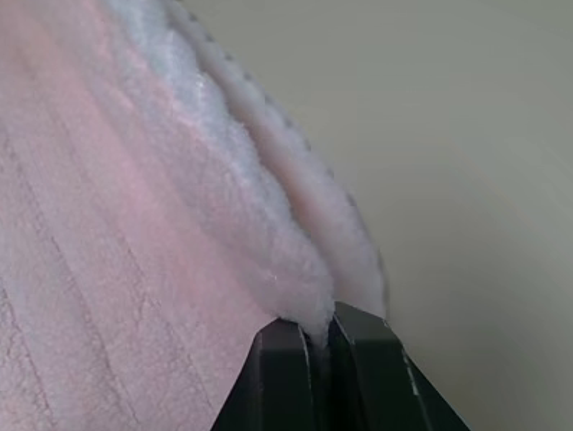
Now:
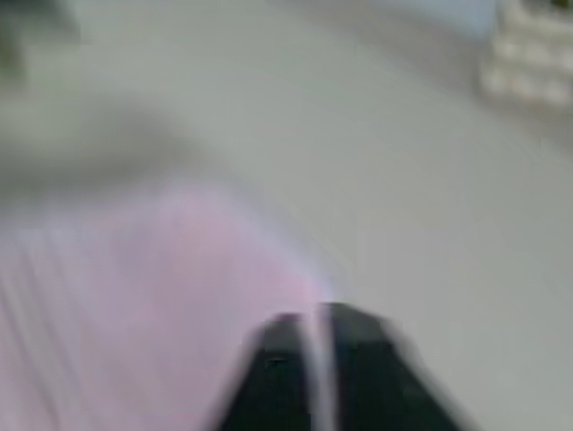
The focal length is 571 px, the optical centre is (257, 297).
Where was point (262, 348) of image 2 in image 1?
on the gripper
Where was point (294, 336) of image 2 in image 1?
on the gripper
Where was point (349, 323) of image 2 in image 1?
on the gripper
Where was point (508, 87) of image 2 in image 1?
out of view
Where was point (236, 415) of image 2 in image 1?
on the gripper
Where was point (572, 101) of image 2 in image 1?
out of view
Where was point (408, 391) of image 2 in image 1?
on the gripper
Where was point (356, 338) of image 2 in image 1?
on the gripper
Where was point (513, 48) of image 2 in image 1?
out of view
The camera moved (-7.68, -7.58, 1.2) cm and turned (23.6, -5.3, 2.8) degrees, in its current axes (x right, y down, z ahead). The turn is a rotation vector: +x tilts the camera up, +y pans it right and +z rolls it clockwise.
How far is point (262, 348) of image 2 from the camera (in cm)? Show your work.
Same point in image 1: it moves with the camera, so can't triangulate
Depth ~ 8.0 cm
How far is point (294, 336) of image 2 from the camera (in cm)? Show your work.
Same point in image 1: it moves with the camera, so can't triangulate
Depth ~ 8.3 cm
